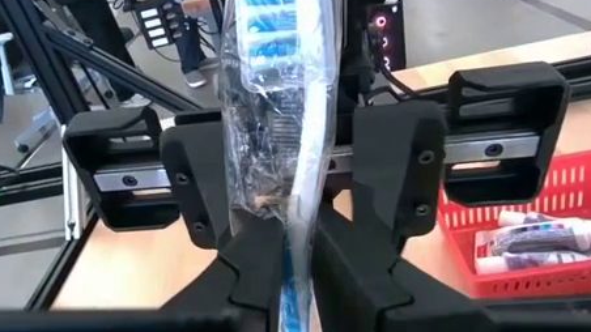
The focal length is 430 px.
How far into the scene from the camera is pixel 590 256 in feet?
1.068

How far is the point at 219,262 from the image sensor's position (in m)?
0.072

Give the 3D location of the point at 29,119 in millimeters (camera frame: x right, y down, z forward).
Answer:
(-1997, -347, 2994)

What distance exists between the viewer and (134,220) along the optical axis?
18.6 cm

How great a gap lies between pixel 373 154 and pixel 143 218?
108 mm

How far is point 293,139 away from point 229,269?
0.044 m

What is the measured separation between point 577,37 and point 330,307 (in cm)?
74.9

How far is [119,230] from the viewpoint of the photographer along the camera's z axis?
0.185 metres

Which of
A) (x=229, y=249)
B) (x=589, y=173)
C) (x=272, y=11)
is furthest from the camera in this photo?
(x=589, y=173)

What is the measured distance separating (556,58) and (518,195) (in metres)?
0.551

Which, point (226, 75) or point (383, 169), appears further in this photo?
point (383, 169)

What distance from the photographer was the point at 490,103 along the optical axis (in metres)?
0.164

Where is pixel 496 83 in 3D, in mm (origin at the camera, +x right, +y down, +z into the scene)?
(69, -29, 151)

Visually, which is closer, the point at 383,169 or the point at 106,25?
the point at 383,169

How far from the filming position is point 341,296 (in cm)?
8.0

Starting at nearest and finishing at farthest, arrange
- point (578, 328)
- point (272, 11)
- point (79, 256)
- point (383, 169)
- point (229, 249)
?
point (578, 328), point (229, 249), point (272, 11), point (383, 169), point (79, 256)

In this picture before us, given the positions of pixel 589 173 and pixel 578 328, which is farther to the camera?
pixel 589 173

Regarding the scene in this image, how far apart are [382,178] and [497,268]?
0.250 meters

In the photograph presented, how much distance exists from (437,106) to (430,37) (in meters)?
3.135

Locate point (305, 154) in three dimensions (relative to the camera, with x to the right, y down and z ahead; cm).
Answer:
(0.2, -0.3, 10.5)

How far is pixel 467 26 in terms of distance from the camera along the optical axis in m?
3.048

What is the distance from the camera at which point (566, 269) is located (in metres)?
0.288

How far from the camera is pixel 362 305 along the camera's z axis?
0.070 metres
